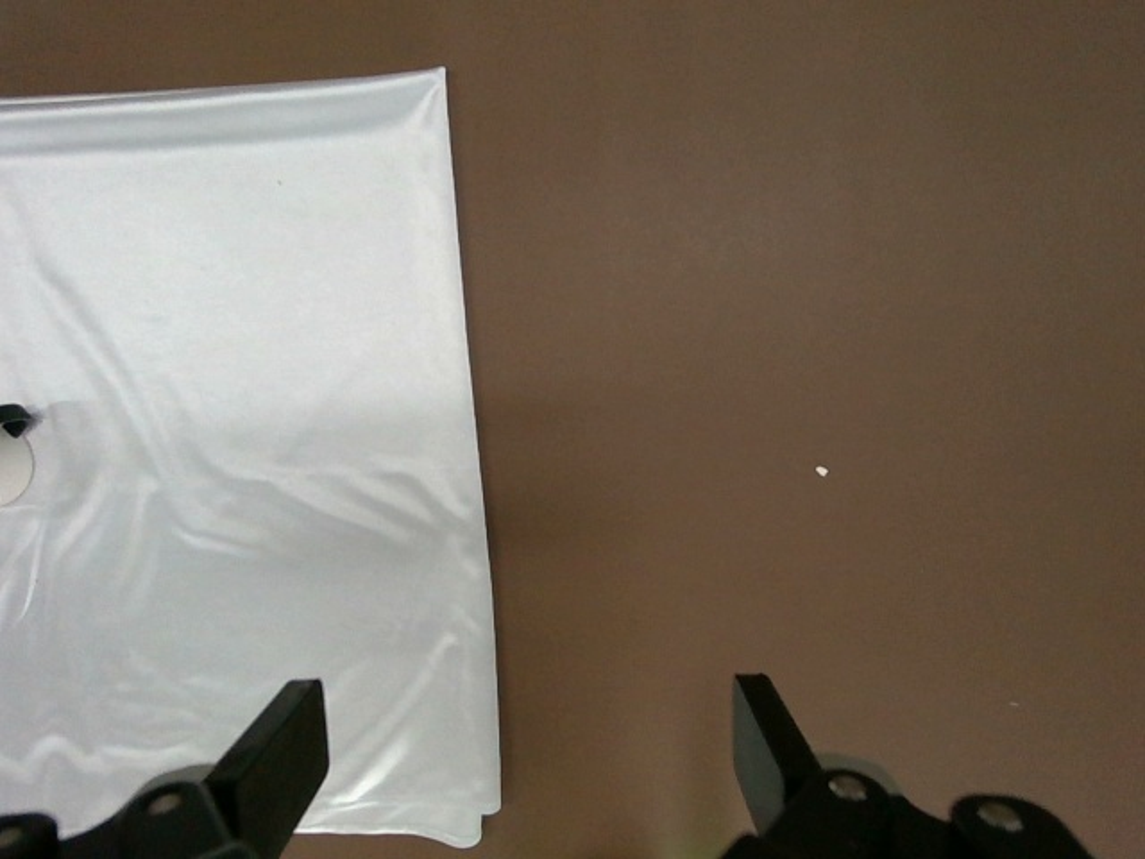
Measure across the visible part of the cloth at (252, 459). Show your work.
Actual span: about 41.1 cm
Edge pixels: (34, 459), (478, 459)
Apparent span = 478 - 34 = 444 px
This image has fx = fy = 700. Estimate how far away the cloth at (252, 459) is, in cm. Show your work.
Depth = focal length * actual span / apparent span = 700 * 41.1 / 444 = 64.8 cm
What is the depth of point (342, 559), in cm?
63.8
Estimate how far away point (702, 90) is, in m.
0.556
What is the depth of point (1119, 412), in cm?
58.9
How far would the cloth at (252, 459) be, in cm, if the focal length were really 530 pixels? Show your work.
Depth = focal length * actual span / apparent span = 530 * 41.1 / 444 = 49.1 cm
